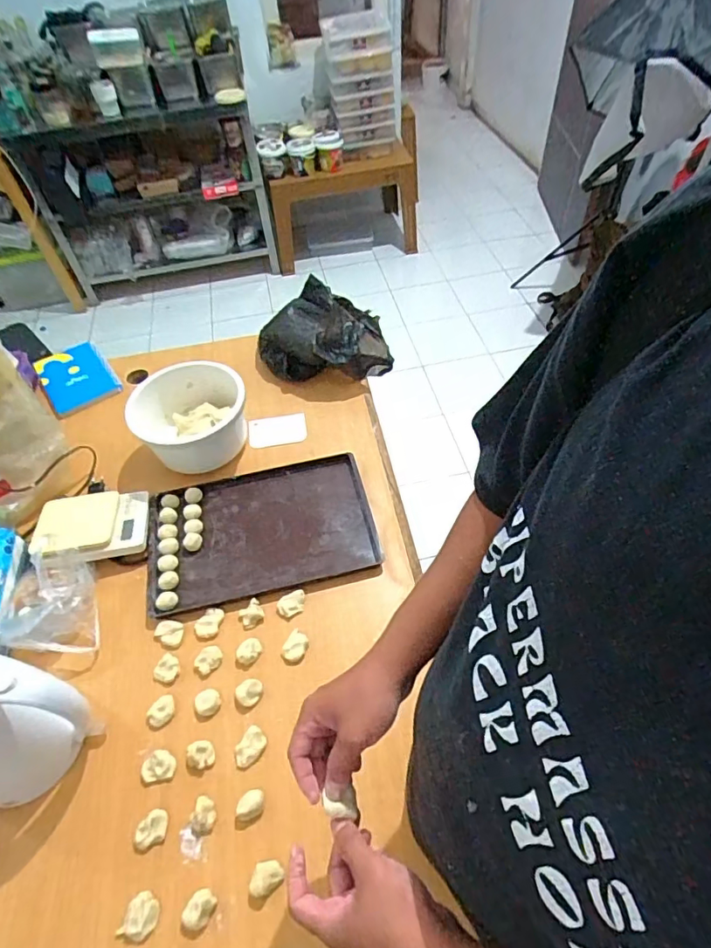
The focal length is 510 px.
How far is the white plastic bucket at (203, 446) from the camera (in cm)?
96.7
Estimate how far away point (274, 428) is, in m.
1.015
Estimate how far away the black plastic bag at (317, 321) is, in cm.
107.2
